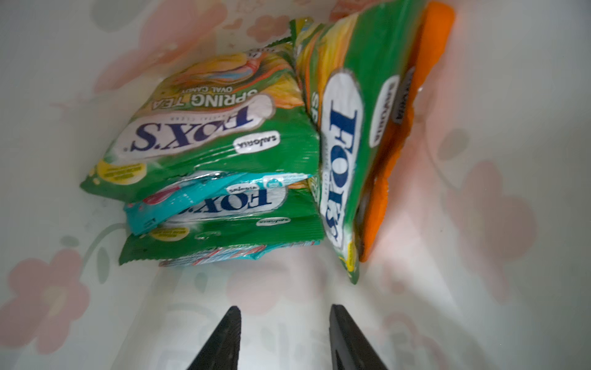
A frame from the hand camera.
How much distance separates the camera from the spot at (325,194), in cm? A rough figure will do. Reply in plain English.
Seen from the camera, the spot at (325,194) lies at a depth of 13 centimetres.
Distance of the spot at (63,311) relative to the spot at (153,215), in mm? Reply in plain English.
Straight-line distance, the spot at (153,215) to the spot at (63,311): 62 millimetres.
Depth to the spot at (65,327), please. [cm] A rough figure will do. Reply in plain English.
The z-distance from the camera to the spot at (65,327) is 11 centimetres.
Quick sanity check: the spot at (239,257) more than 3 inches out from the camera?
yes
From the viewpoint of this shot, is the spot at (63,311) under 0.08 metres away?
no
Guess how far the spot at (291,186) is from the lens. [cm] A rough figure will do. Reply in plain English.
Seen from the camera, the spot at (291,186) lies at a depth of 16 centimetres.
